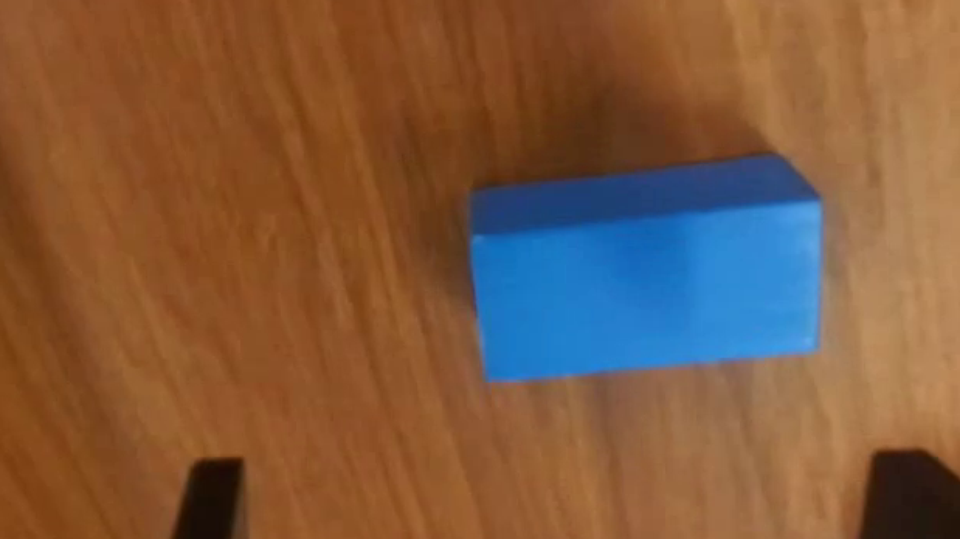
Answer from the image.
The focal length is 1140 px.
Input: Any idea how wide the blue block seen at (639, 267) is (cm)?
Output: 3.7 centimeters
